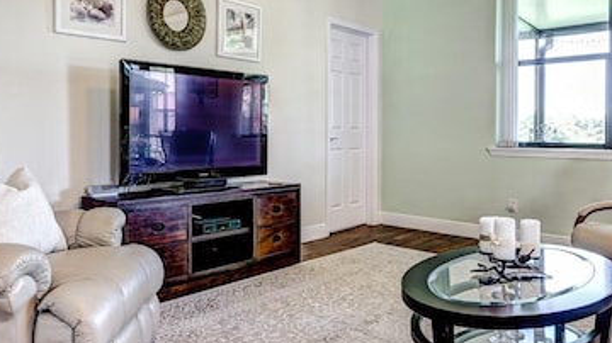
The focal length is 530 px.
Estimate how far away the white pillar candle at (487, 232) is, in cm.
205.2
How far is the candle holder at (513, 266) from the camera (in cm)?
203.4
